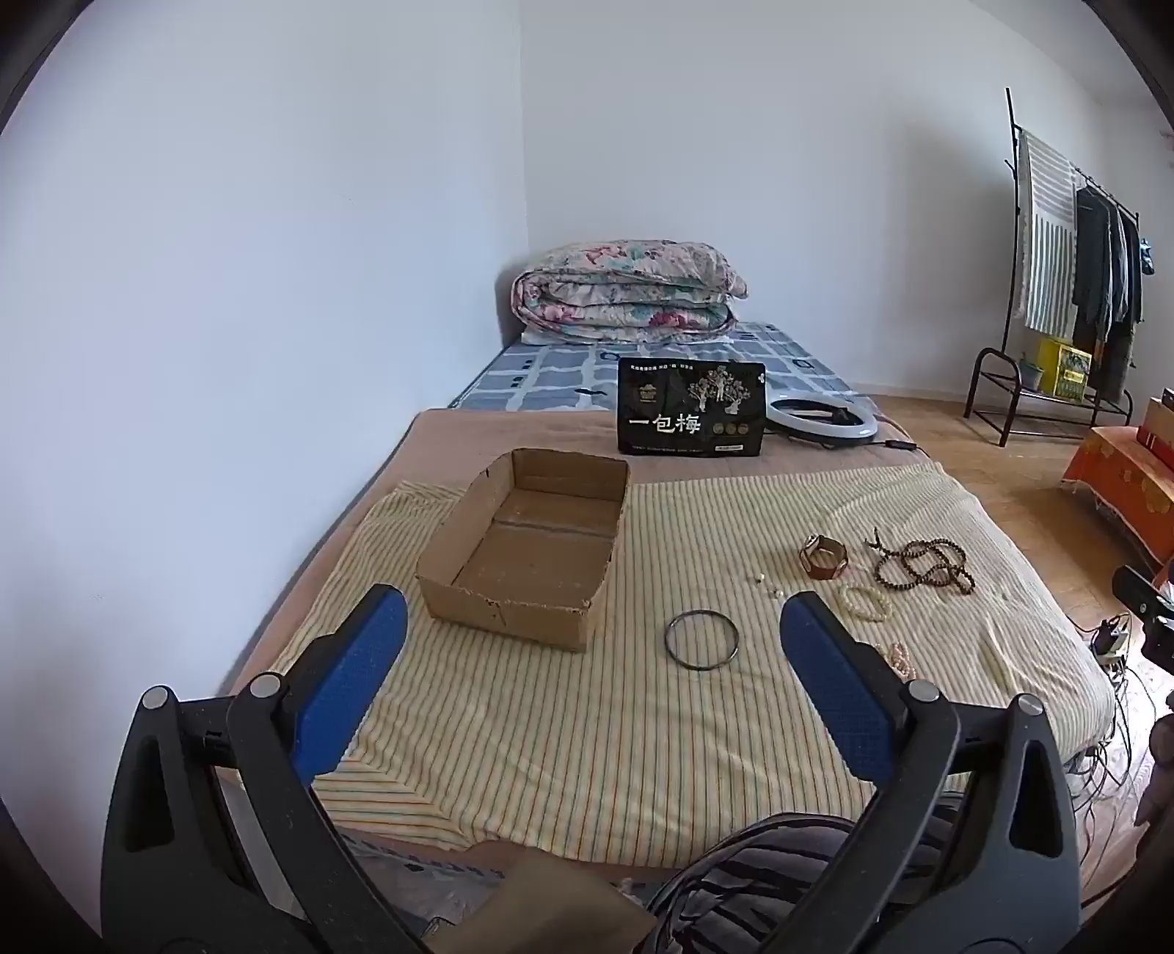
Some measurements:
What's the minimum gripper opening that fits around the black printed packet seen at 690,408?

14.9 centimeters

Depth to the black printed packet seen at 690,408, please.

68.5 centimeters

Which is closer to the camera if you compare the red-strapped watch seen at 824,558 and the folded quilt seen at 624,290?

the red-strapped watch

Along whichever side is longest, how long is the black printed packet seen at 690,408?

23.7 centimeters

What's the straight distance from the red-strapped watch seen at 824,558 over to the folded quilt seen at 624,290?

109.8 centimeters

